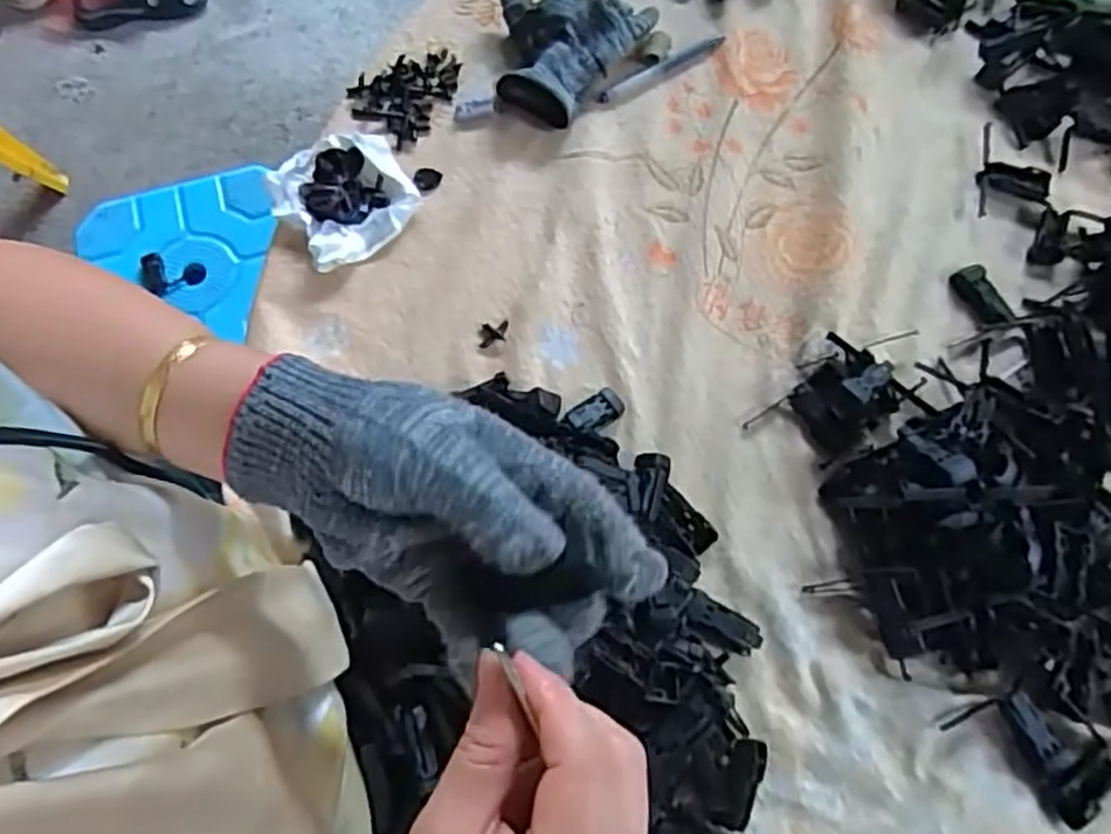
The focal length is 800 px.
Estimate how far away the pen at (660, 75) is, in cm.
65.5
